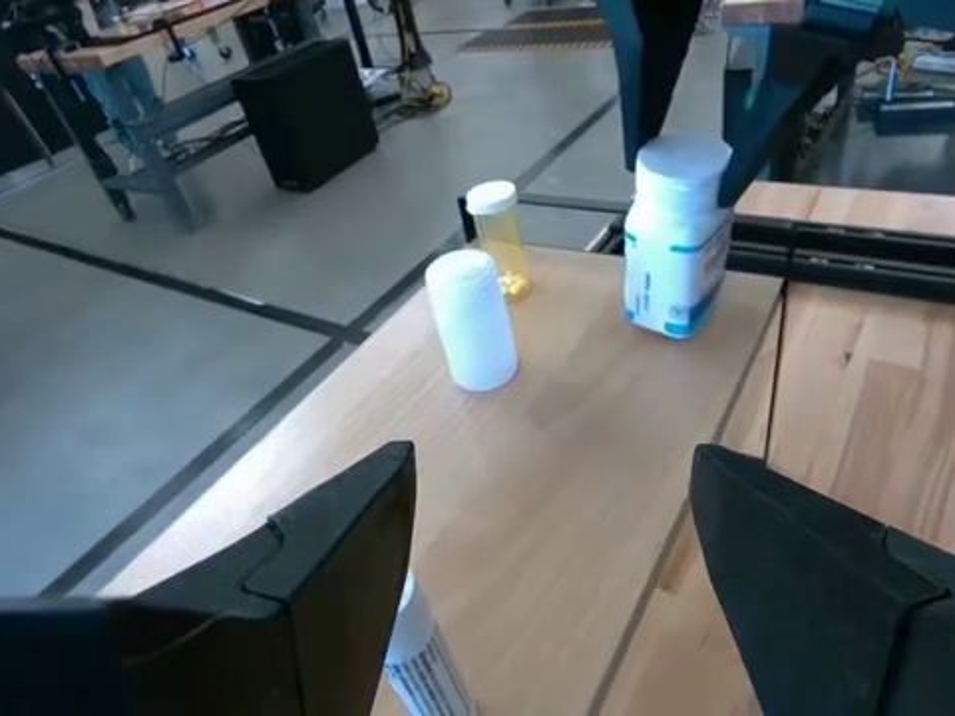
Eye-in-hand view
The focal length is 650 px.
Answer right or left: where is the white bottle at (677, 225) relative to the yellow bottle at (492, 197) in the photo? Answer: right
Can you confirm whether the white bottle at (677, 225) is wider than 65 mm? (Y/N) Answer: N
